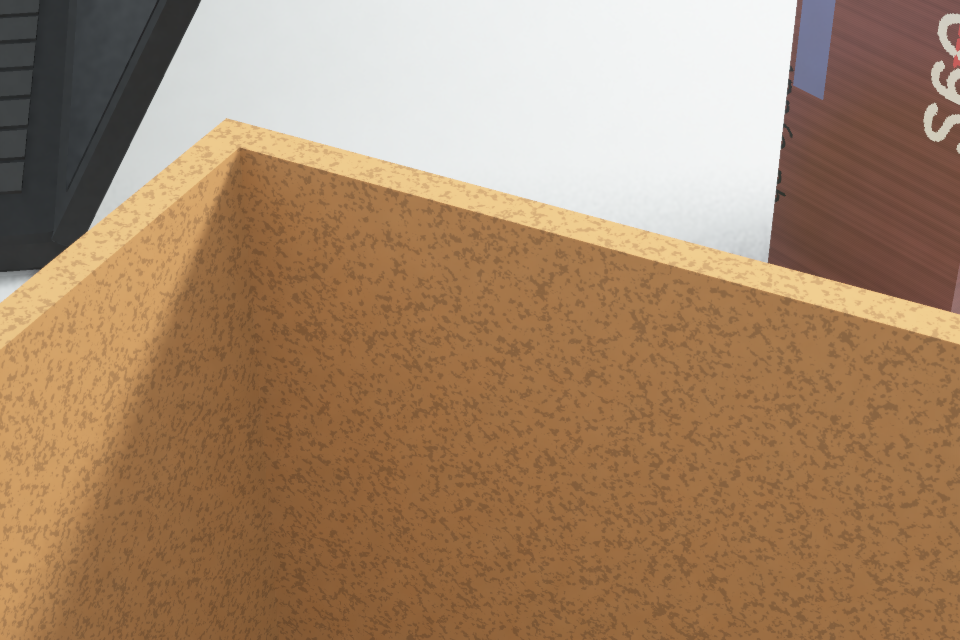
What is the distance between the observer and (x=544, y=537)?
0.905 feet

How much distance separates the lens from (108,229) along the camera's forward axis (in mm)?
245

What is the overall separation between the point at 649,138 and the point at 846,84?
0.572 ft

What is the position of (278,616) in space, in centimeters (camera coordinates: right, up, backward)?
(-3.3, -4.9, -31.5)

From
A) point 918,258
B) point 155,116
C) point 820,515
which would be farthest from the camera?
point 155,116

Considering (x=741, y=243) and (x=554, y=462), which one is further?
(x=741, y=243)

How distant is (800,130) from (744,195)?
0.128m

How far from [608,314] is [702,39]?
0.421 metres

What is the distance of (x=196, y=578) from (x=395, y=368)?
46 millimetres

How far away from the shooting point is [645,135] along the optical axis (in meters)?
0.601

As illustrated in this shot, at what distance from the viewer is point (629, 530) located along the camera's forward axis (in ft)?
0.877

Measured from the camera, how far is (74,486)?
9.73 inches

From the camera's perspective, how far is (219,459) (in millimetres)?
281

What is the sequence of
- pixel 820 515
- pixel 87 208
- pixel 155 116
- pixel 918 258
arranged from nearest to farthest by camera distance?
pixel 820 515 < pixel 918 258 < pixel 87 208 < pixel 155 116

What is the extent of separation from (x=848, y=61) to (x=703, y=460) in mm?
194

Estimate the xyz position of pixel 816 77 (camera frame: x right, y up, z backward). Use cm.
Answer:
(7.7, 5.5, -43.4)

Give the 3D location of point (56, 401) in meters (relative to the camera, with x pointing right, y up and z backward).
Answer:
(-0.053, -0.010, -0.238)

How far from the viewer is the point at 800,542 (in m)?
0.254

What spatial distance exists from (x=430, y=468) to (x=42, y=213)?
29.1 cm

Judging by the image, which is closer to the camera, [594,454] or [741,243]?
[594,454]

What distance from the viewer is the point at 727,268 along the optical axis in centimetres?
23.9

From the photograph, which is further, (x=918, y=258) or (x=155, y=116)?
(x=155, y=116)

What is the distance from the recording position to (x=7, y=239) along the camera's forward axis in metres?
0.531
